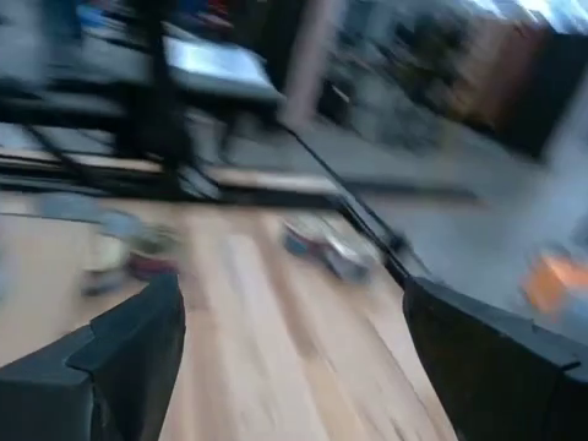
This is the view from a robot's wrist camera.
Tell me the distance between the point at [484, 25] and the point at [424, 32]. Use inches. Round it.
approximately 26 inches
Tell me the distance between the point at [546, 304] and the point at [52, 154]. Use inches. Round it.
approximately 101 inches
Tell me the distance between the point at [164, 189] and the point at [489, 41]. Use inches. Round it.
approximately 198 inches
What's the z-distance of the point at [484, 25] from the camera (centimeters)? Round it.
approximately 458 centimeters
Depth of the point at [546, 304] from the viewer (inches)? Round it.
approximately 92 inches
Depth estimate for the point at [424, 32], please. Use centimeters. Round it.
approximately 456 centimeters
